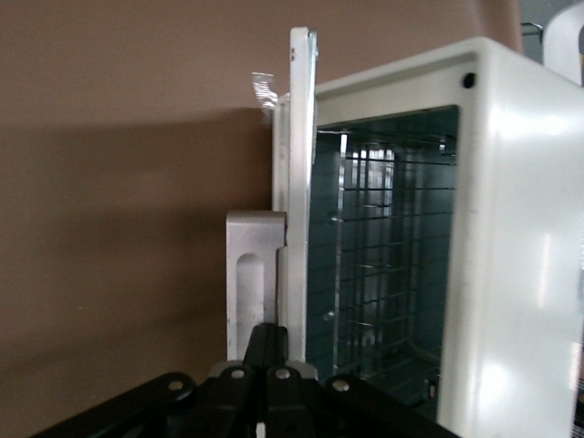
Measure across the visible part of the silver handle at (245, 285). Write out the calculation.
True span ~ 2.4 cm
Opposite edges: (226, 285), (276, 285)
Span in pixels = 276 - 226 = 50 px
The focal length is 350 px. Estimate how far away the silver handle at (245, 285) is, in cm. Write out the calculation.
Distance from the camera = focal length * true span / span in pixels = 350 * 2.4 / 50 = 16.8 cm
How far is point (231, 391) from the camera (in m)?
0.098
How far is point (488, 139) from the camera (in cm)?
16.4
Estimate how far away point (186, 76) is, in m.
0.282
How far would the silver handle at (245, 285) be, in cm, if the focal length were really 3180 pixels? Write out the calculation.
Distance from the camera = focal length * true span / span in pixels = 3180 * 2.4 / 50 = 152.6 cm
